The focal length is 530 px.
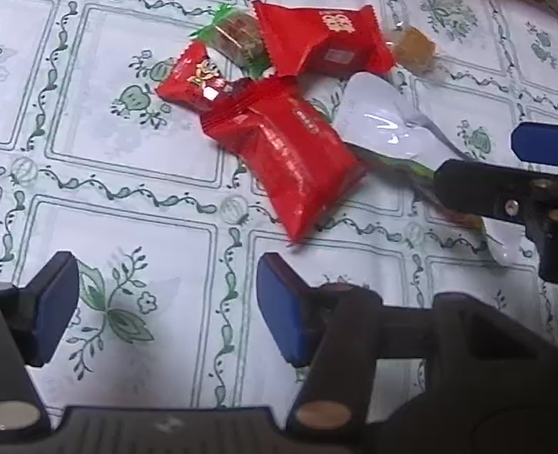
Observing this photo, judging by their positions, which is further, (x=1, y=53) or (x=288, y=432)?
(x=1, y=53)

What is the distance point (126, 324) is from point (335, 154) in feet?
0.340

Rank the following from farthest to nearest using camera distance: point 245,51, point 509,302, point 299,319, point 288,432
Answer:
point 509,302 > point 245,51 > point 299,319 > point 288,432

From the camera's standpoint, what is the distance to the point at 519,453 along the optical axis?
59mm

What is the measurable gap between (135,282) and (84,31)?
0.398 ft

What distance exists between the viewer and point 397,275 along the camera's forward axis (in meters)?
0.236

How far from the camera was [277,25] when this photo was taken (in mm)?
237

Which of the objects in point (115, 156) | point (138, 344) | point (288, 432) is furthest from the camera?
point (115, 156)

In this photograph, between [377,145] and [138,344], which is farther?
[377,145]

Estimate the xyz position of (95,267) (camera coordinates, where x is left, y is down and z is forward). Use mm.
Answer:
(69, 17, 195)

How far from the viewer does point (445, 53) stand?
0.294 m

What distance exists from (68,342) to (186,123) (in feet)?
0.348

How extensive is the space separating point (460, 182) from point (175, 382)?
5.09 inches

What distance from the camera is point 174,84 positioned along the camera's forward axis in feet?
0.731

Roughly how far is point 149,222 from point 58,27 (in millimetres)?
105

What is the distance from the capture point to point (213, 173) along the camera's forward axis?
0.224 meters

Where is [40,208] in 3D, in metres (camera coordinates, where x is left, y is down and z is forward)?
(0.093, -0.006, 0.194)

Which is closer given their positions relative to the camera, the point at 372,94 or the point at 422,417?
the point at 422,417

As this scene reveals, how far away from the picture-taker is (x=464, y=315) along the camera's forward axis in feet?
0.309

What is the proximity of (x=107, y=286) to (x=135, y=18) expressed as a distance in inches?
5.14

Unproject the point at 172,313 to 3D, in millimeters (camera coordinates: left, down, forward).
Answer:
(39, 33, 198)

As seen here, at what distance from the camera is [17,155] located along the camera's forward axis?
198 mm

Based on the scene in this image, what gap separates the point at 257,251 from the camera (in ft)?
0.712
